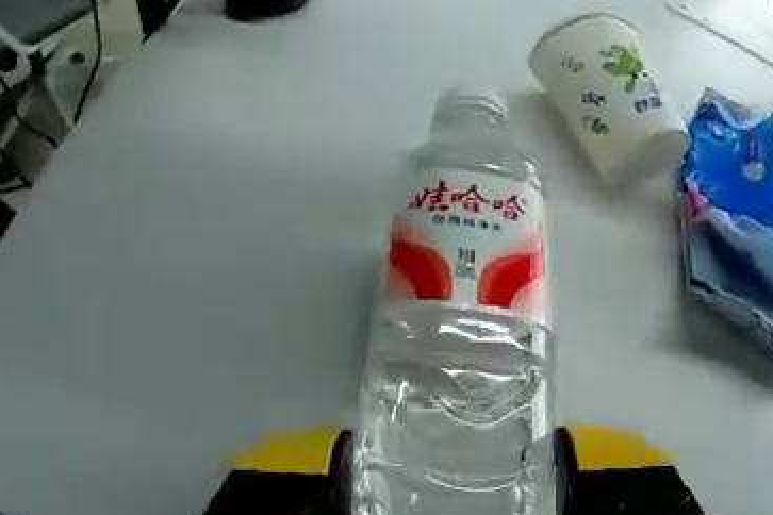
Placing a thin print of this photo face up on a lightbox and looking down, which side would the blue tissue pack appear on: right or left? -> right
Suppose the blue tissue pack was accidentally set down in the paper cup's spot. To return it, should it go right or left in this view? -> right
